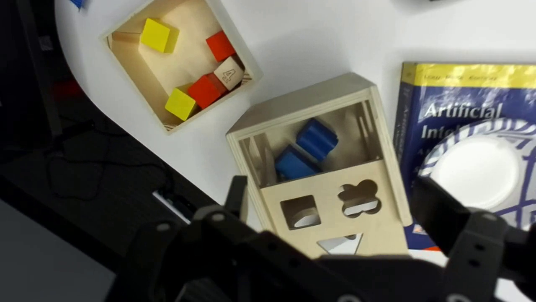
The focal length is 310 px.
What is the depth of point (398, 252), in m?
0.32
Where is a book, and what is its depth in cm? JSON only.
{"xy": [454, 95], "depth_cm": 34.6}
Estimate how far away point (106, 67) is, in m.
0.42
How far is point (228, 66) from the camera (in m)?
0.37
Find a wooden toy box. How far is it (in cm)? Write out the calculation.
Location: (360, 179)
Edges: (253, 204), (395, 157)
Span in pixels = sqrt((395 - 253)^2 + (204 - 157)^2) = 150 px
Real span: about 14.2 cm
Depth = focal length * real span / span in pixels = 310 * 14.2 / 150 = 29.3 cm
